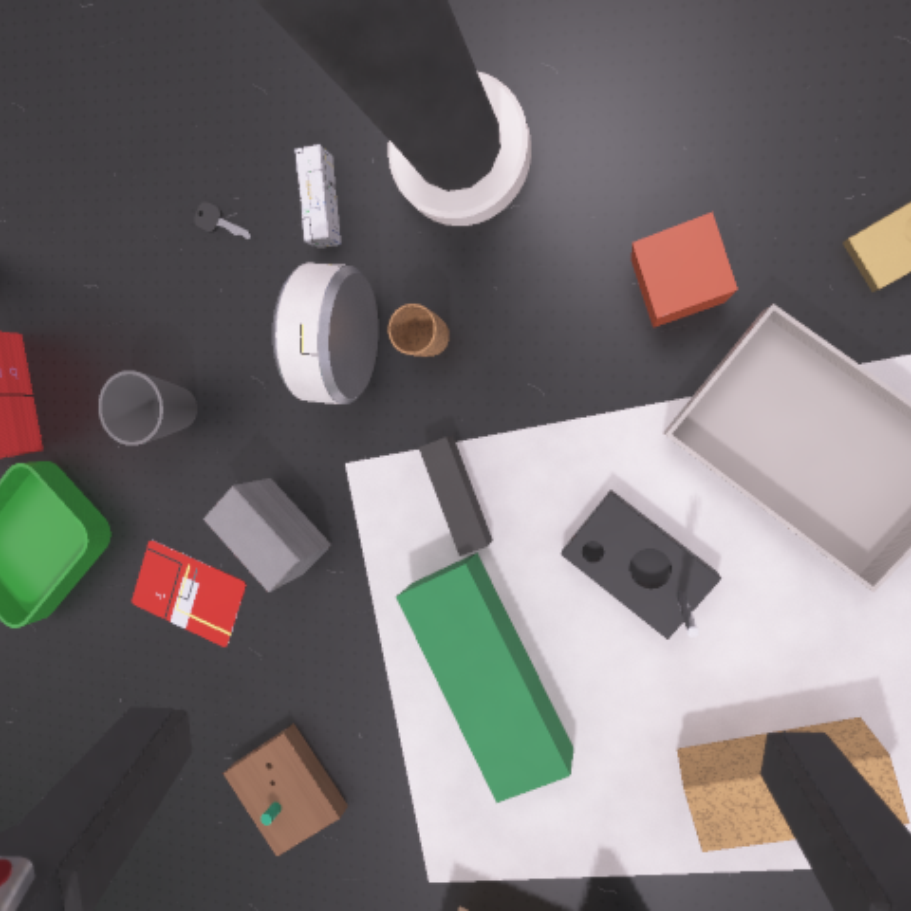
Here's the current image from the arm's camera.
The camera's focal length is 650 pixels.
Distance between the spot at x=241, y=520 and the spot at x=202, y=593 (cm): 10.4
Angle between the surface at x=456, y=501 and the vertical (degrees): 89
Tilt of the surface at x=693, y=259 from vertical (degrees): 90
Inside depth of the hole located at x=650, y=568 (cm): 1.1
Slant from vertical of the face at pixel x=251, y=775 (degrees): 90
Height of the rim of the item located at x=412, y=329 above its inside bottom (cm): 3.0
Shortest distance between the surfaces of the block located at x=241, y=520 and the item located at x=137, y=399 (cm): 6.3
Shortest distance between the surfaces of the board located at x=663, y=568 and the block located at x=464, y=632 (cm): 5.3
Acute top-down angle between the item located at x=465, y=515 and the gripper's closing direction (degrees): 67
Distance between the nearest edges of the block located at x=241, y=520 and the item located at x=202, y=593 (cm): 3.9
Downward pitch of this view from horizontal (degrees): 75
